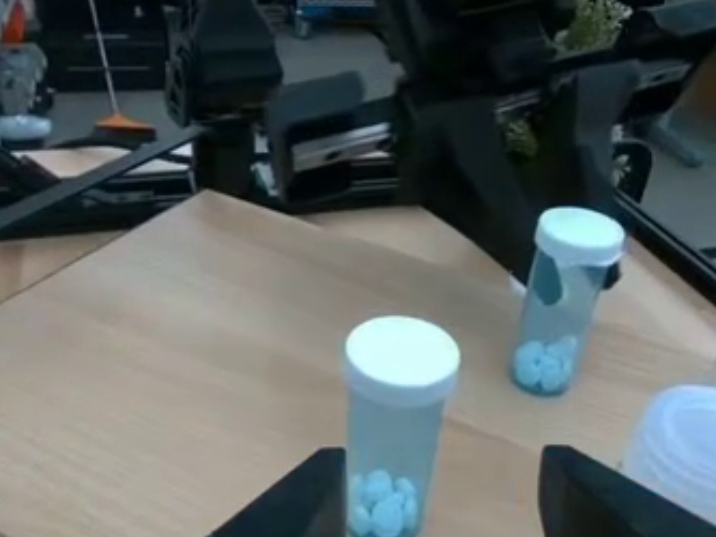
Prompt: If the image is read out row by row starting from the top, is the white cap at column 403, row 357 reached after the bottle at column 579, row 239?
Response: Yes

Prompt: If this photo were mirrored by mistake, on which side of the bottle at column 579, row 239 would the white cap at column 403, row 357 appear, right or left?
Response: Right

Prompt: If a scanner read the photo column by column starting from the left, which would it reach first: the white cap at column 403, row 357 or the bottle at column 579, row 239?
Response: The white cap

